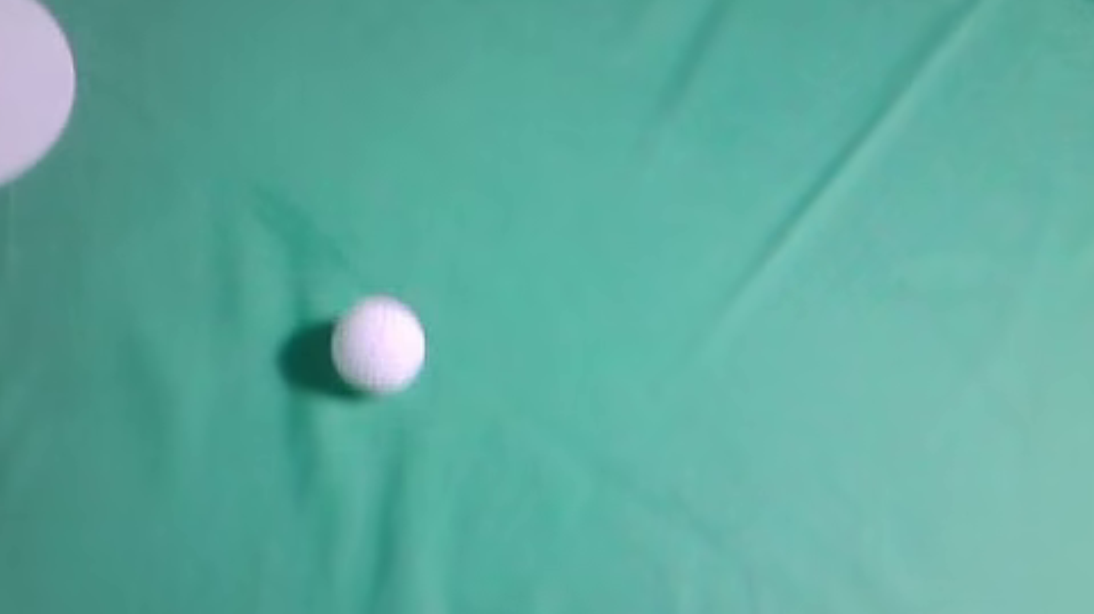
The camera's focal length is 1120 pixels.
1. If the camera had to face the ball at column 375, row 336 squarely, which way would it rotate, right or left?
left
2. Does the ball come before or after the image centre in a left-to-right scan?
before
